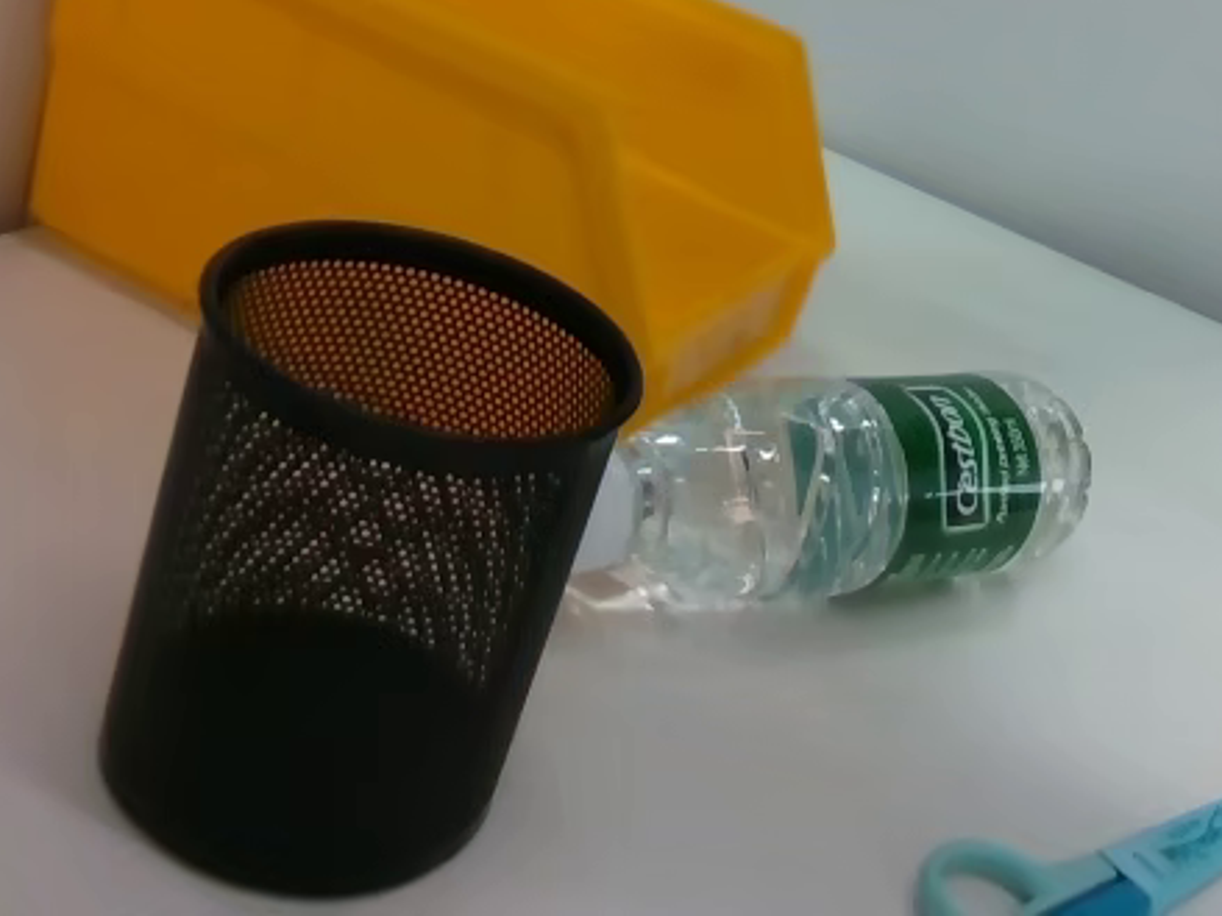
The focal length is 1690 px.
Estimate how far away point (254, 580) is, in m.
0.302
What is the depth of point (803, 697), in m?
0.431
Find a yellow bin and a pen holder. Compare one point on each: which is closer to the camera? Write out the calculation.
Yellow bin: at (432, 54), depth ~ 43.9 cm
Pen holder: at (354, 586), depth ~ 30.1 cm
Comparison: 30.1 < 43.9
Closer to the camera: pen holder
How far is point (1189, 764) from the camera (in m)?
0.463
